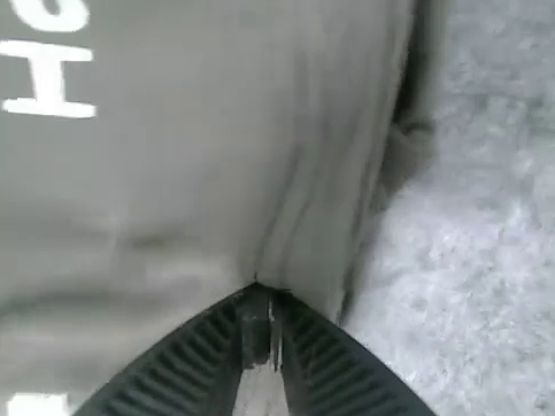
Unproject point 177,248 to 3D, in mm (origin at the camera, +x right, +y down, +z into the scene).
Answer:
(-28, 12, 149)

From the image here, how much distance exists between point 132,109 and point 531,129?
0.10 meters

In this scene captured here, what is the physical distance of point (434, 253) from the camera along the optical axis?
150mm

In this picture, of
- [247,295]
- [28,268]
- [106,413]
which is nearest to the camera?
[106,413]

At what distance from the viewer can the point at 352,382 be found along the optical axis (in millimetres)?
97

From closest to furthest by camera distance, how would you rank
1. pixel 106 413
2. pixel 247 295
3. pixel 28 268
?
pixel 106 413 < pixel 247 295 < pixel 28 268

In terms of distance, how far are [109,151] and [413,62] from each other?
0.08m

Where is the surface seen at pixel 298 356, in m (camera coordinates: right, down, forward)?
(0.004, 0.031, 0.106)

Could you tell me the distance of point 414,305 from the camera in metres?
0.16

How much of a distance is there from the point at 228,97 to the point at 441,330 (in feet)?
0.32

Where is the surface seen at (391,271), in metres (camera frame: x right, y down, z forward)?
(0.034, 0.019, 0.154)

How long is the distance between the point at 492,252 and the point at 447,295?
19 millimetres

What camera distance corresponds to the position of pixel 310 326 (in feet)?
0.38

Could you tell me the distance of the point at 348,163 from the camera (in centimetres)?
13.3

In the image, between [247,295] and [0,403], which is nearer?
[247,295]

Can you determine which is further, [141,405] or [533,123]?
[533,123]

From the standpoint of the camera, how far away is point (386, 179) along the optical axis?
137 millimetres

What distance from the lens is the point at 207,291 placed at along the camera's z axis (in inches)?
6.01

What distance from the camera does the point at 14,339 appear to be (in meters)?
0.17

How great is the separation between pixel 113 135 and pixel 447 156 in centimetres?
8.8

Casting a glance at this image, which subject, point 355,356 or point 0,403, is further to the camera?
point 0,403

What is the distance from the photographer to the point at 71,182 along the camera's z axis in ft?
0.47

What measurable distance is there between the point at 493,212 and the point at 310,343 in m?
0.07
